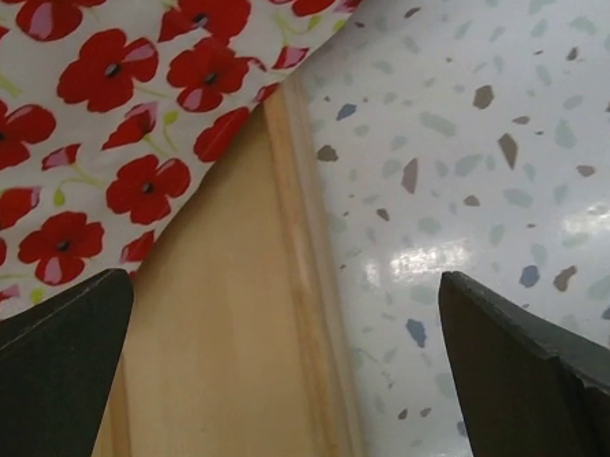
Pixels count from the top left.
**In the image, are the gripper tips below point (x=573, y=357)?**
no

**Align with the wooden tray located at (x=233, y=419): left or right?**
left

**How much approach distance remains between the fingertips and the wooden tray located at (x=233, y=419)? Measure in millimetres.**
about 71 millimetres

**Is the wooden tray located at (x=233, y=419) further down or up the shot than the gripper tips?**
down

